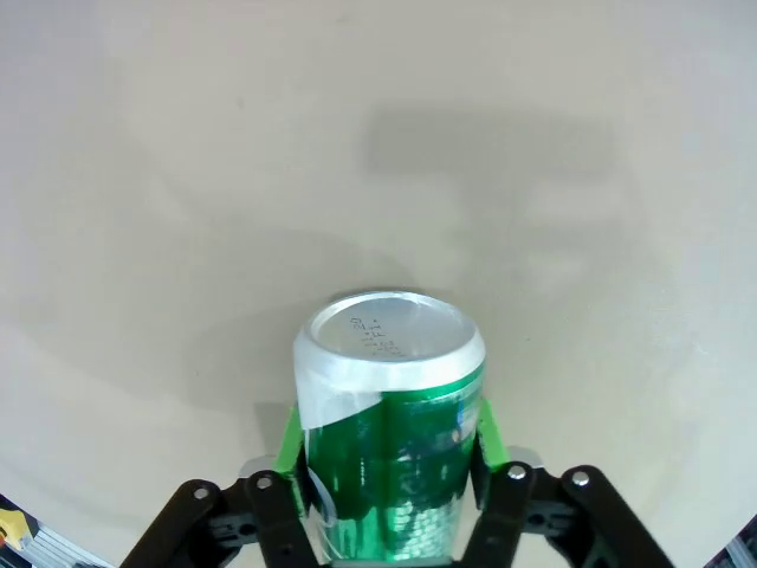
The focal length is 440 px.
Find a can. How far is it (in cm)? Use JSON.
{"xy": [390, 361], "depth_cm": 9.5}
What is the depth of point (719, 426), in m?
0.156
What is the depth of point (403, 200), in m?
0.127
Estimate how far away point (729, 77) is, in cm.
10.6
